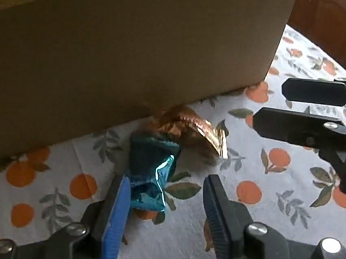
estimated width of the blue foil snack packet near (149, 175): 32 mm.
the open cardboard box near (104, 60) depth value: 153 mm.
distance from camera to the copper foil packet near (196, 130): 189 mm.
